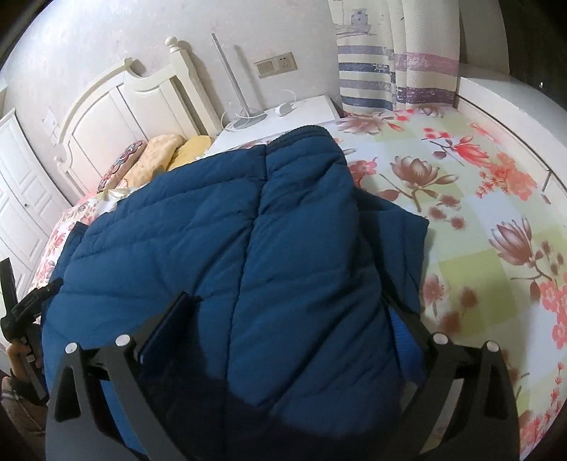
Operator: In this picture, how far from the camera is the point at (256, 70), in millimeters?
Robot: Approx. 784 mm.
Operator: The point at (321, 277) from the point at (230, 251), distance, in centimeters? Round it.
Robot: Approx. 5 cm.
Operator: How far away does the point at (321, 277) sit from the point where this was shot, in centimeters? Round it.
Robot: Approx. 9 cm.
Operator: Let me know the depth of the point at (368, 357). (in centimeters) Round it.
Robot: Approx. 8 cm.
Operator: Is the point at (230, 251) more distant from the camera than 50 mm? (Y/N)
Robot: Y.
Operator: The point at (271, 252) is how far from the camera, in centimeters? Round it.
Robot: Approx. 11 cm.
